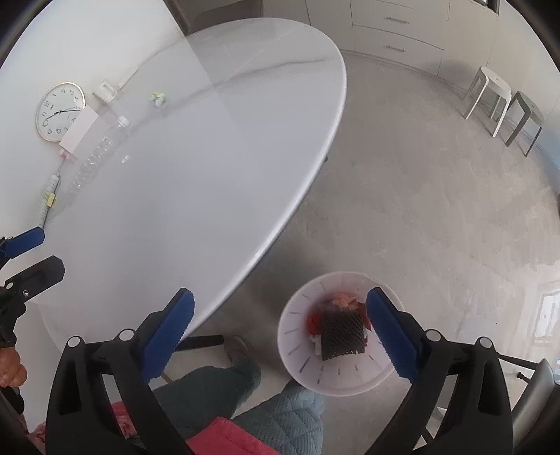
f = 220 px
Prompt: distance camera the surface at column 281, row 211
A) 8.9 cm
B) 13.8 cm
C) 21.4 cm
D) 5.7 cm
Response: C)

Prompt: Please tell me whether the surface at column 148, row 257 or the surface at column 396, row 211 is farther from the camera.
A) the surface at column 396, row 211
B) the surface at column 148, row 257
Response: A)

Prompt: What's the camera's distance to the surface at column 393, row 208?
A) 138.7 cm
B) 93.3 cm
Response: B)

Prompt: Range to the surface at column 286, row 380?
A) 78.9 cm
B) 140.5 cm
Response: A)

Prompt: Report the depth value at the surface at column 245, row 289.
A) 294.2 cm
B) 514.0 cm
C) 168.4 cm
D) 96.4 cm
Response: D)

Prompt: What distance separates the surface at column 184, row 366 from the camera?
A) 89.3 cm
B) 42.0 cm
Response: A)

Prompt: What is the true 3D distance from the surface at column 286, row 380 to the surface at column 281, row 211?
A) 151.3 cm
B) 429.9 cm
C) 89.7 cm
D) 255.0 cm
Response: C)

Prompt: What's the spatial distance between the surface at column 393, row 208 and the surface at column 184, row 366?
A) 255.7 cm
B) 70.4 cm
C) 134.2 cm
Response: C)

